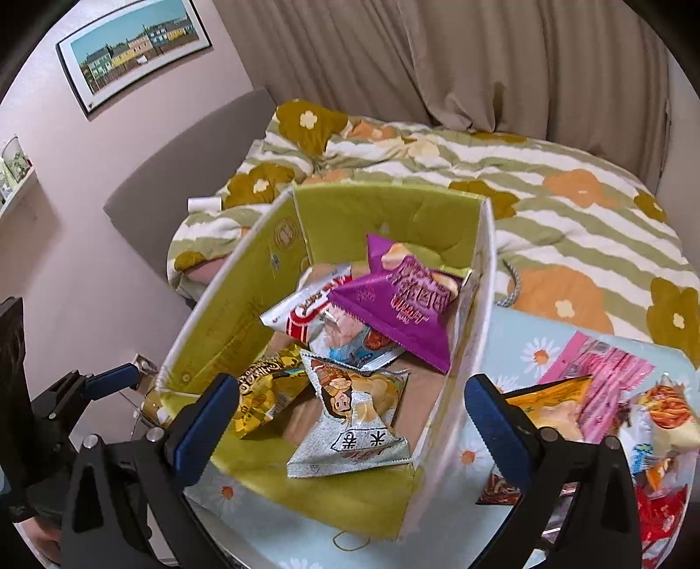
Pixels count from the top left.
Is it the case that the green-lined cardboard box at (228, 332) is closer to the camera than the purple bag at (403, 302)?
nope
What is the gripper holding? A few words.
Nothing, its jaws are open
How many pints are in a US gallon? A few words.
Eight US pints
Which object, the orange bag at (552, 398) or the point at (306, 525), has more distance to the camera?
the point at (306, 525)
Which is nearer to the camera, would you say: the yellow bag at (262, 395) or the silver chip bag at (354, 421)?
the silver chip bag
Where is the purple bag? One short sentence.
The purple bag is in the box, on top of another bag.
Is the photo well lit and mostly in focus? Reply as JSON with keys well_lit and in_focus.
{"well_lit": true, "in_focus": true}
